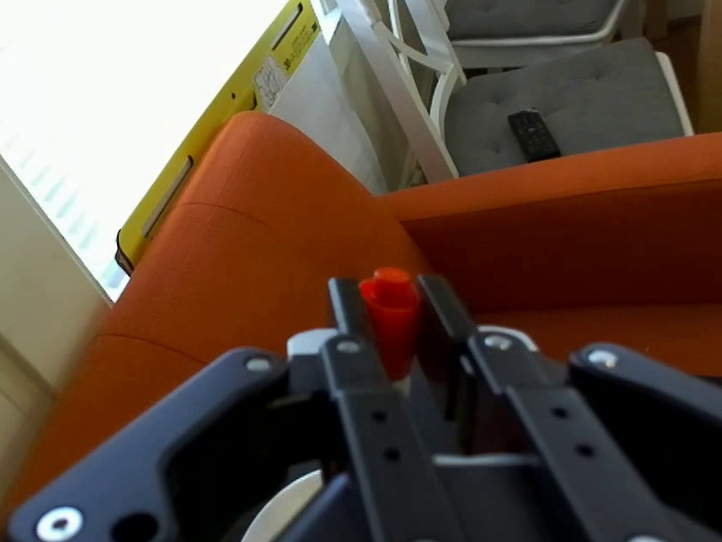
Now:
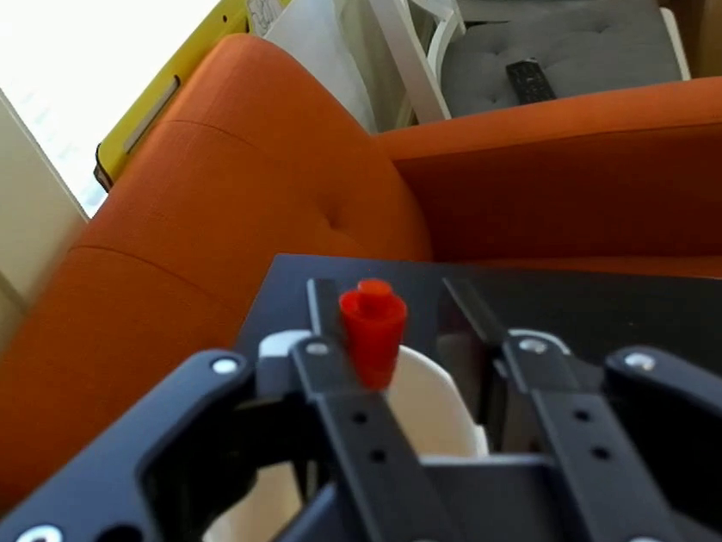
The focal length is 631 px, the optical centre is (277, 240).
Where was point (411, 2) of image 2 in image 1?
[411, 60]
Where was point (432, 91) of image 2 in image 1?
[436, 147]
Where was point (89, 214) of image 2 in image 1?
[113, 299]
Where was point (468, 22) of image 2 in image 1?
[469, 71]
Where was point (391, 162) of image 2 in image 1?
[398, 223]
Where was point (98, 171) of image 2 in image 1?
[119, 255]
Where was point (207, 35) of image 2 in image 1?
[217, 114]
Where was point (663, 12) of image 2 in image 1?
[658, 57]
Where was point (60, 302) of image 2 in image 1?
[88, 391]
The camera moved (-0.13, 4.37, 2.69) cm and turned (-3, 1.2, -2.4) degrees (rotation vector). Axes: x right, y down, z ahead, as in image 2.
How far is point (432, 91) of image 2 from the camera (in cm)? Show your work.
Match in image 1: (436, 147)
Lens distortion: small
With the camera's turn undone = (436, 147) rotated by (3, -1.2, 2.4) degrees = (428, 120)
Parallax in y = 120 - 91 = 29 px
Pixels from centre = 120 - 240 = -120 px
Depth = (focal length × move down - pixels from centre × move ahead) / parallax = (631 × 4.37 - (-120) × 2.69) / 29 = (2757.47 - (-322.8)) / 29 = 3080.27 / 29 = 106.2 cm
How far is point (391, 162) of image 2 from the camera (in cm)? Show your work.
Match in image 1: (398, 223)
Lens distortion: small
With the camera's turn undone = (398, 223) rotated by (3, -1.2, 2.4) degrees = (386, 195)
Parallax in y = 195 - 162 = 33 px
Pixels from centre = 195 - 240 = -45 px
Depth = (focal length × move down - pixels from centre × move ahead) / parallax = (631 × 4.37 - (-45) × 2.69) / 33 = (2757.47 - (-121.05)) / 33 = 2878.52 / 33 = 87.2 cm
